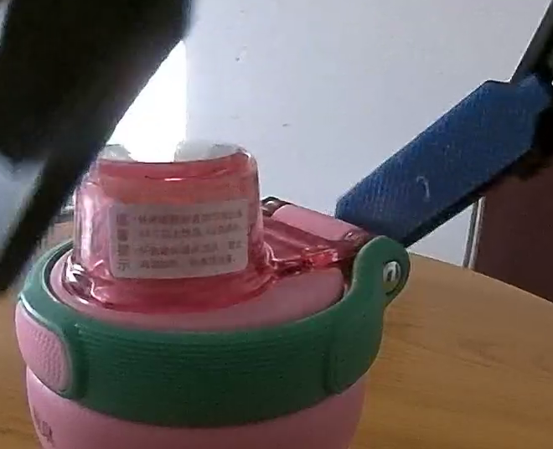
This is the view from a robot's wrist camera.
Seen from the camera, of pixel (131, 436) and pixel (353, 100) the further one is pixel (353, 100).
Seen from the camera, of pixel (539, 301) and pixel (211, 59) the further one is pixel (211, 59).
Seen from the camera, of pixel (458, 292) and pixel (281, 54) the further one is pixel (281, 54).
